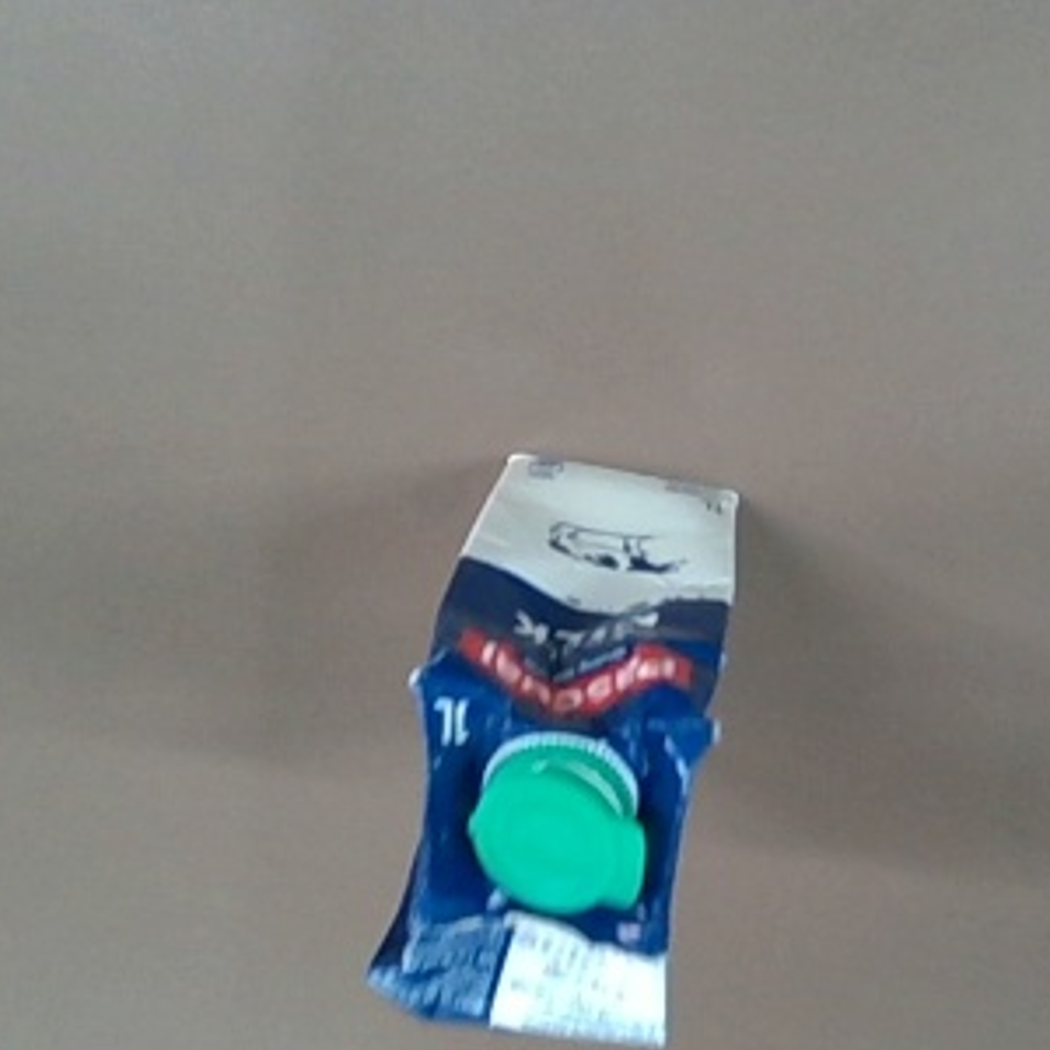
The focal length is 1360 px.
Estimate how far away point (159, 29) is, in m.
0.390
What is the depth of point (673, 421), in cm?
42.4
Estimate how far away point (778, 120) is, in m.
0.389
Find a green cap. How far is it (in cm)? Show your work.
Location: (558, 834)
Edges: (543, 732), (568, 916)
Apparent span = √((568 - 543)² + (916 - 732)²) = 186 px
Actual span ≈ 3.6 cm
Distance = focal length × actual span / apparent span = 1360 × 3.6 / 186 = 26.3 cm
